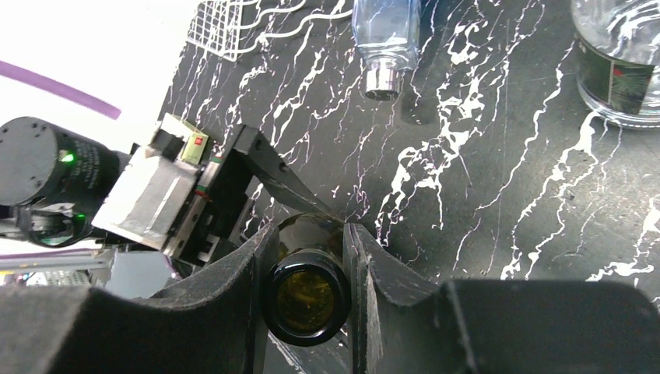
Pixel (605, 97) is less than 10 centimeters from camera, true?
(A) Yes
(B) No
B
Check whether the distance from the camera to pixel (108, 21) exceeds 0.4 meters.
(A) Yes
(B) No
A
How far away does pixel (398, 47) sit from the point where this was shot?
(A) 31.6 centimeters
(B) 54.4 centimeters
A
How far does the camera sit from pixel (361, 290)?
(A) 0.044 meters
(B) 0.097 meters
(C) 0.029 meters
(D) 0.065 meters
B
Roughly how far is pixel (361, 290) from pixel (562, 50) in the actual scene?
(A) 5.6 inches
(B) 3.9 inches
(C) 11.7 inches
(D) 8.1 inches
C
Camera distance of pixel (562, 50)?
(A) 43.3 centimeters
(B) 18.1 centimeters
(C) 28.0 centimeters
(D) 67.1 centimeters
C
